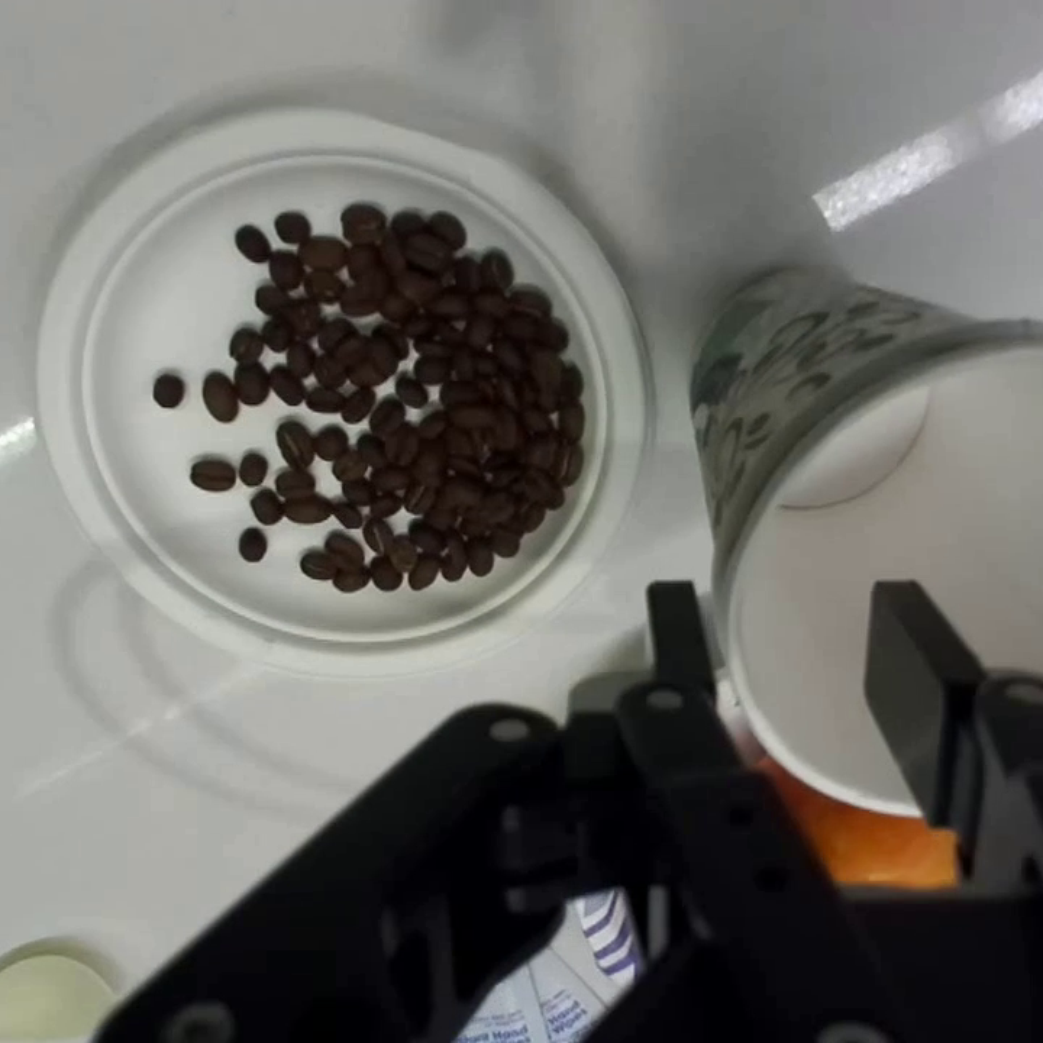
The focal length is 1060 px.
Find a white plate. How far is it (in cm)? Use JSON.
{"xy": [157, 280], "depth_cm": 25.6}
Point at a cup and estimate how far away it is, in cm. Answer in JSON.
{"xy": [948, 451], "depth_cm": 25.7}
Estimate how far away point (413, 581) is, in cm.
29.7
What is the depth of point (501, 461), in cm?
28.4
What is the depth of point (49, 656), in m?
0.305
